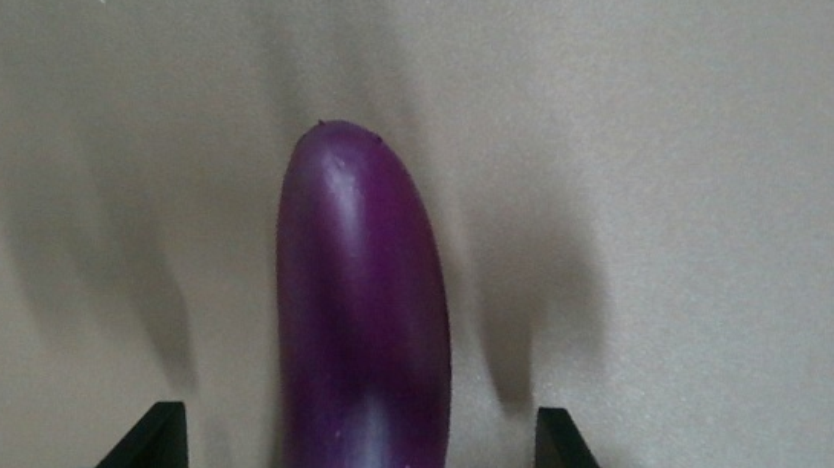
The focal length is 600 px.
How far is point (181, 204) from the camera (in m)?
0.156
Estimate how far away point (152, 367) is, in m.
0.165
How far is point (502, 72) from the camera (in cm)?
14.4
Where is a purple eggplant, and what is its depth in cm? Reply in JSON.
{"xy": [358, 273], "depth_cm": 11.7}
